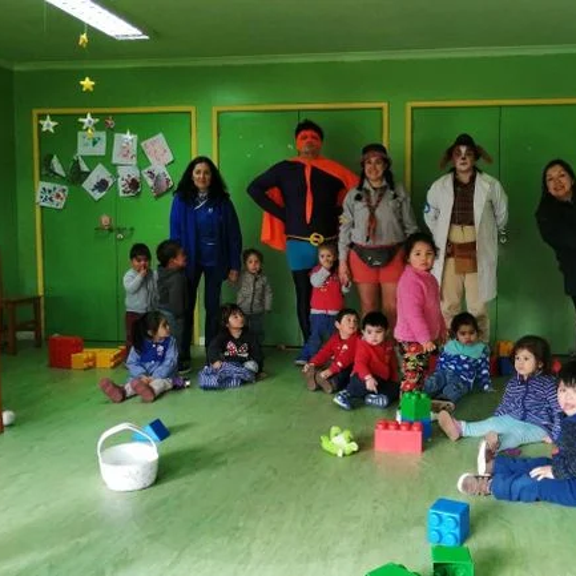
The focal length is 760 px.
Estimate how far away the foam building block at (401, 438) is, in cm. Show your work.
Edges: (373, 436), (423, 436)
Physical span ≈ 24.2 cm
Span in pixels = 423 − 373 = 50 px
Depth = focal length × physical span ÷ span in pixels = 760 × 24.2 ÷ 50 = 367.8 cm
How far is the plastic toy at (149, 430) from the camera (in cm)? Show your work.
Edges: (133, 440), (162, 421)
Physical span ≈ 17.4 cm
Span in pixels = √((162 − 133)² + (440 − 421)²) = 35 px
Depth = focal length × physical span ÷ span in pixels = 760 × 17.4 ÷ 35 = 377.8 cm
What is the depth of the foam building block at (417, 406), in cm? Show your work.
Edges: (399, 406), (431, 406)
Physical span ≈ 16.4 cm
Span in pixels = 431 − 399 = 32 px
Depth = focal length × physical span ÷ span in pixels = 760 × 16.4 ÷ 32 = 389.5 cm
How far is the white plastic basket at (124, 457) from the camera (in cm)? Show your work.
Edges: (127, 422), (127, 492)
Physical span ≈ 29.0 cm
Span in pixels = 492 − 422 = 70 px
Depth = focal length × physical span ÷ span in pixels = 760 × 29.0 ÷ 70 = 314.9 cm
